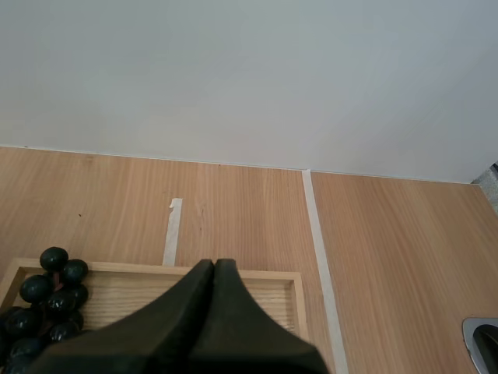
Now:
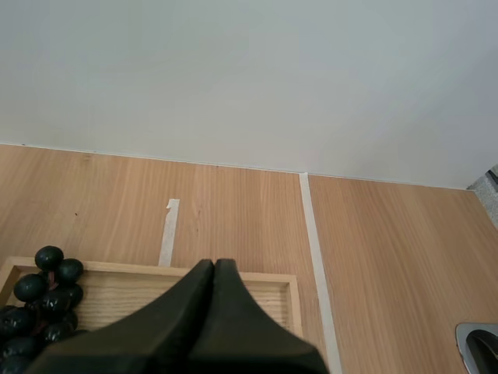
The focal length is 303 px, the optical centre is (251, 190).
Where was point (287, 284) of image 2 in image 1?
[291, 281]
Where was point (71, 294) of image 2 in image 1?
[76, 294]
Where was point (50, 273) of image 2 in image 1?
[56, 273]
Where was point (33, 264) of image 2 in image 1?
[38, 265]
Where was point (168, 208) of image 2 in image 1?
[171, 207]
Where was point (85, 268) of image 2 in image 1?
[89, 268]
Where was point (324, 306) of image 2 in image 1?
[328, 303]
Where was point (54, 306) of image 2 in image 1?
[60, 307]
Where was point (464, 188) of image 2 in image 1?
[469, 183]
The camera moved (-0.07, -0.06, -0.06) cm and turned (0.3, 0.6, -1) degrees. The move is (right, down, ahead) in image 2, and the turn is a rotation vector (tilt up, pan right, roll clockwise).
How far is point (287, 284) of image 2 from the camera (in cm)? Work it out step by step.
Same point in image 1: (291, 281)
Lens distortion: small
With the camera's turn undone = (291, 281) rotated by (-0.3, -0.6, 1) degrees = (286, 283)
Parallax in x = 286 - 287 = -1 px, too small to triangulate
Depth: about 29.3 cm
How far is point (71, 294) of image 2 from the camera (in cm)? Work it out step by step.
Same point in image 1: (76, 294)
Lens distortion: small
With the camera's turn undone = (76, 294) rotated by (-0.3, -0.6, 1) degrees = (70, 293)
Parallax in x = 70 - 71 = -1 px, too small to triangulate
Depth: about 24.6 cm
